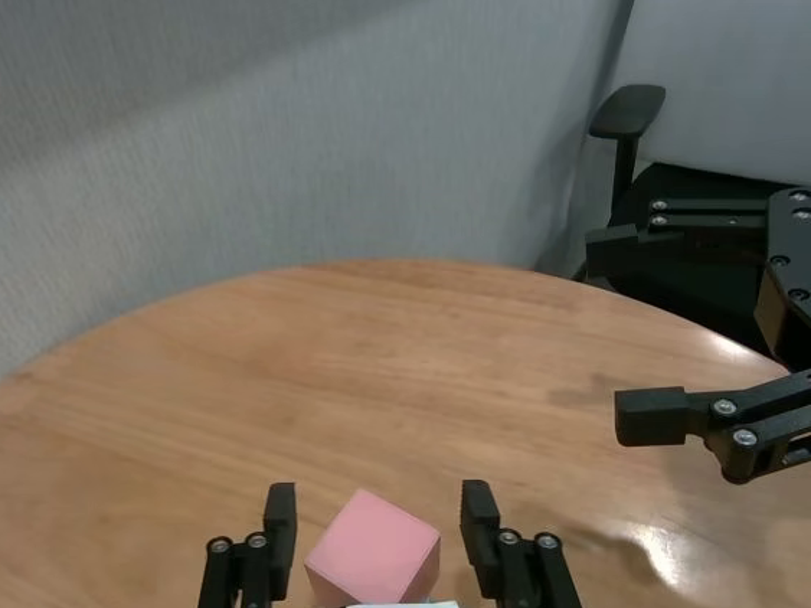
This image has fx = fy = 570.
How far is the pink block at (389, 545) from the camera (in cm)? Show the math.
Physical span ≈ 3.8 cm
Endpoints: (312, 551), (440, 542)
Apparent span = √((440 - 312)² + (551 - 542)²) = 128 px
Depth = focal length · physical span / apparent span = 570 · 3.8 / 128 = 16.9 cm
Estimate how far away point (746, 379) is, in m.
0.31
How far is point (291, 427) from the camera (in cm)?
32.2
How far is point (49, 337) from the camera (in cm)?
40.0
